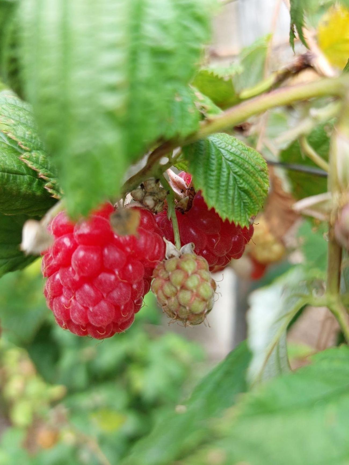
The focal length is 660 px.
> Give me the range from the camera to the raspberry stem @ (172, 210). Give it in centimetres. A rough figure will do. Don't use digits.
Twelve centimetres
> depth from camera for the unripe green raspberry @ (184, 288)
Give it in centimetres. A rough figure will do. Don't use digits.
Eleven centimetres
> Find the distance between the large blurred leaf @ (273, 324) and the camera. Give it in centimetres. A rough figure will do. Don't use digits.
Sixteen centimetres
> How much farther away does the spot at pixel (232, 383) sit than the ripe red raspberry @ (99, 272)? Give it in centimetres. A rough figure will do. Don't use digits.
Five centimetres
